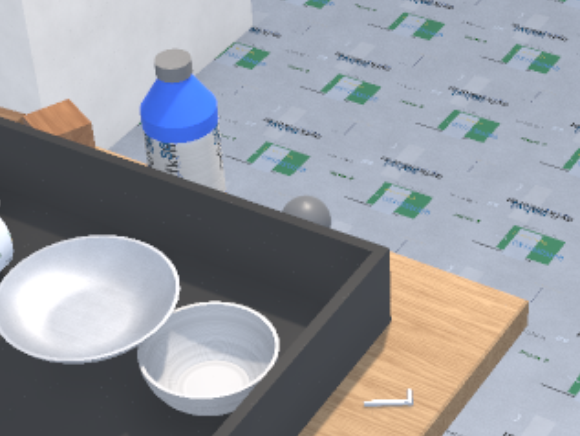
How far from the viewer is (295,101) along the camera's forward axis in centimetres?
288.2

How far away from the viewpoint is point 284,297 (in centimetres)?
132.5

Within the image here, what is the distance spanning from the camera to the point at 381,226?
2598 millimetres

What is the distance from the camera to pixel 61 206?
4.694ft

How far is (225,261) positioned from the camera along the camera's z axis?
1.352 metres

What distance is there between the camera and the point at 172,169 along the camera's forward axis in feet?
4.489

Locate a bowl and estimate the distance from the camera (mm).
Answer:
(209, 356), 1266 mm

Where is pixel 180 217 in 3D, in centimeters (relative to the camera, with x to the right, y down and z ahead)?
(-9.0, -0.1, 135.2)

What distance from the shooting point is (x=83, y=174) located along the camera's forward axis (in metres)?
1.389

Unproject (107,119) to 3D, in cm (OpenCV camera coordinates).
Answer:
(-30.5, -16.3, 276.6)

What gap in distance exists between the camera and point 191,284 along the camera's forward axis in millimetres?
1344
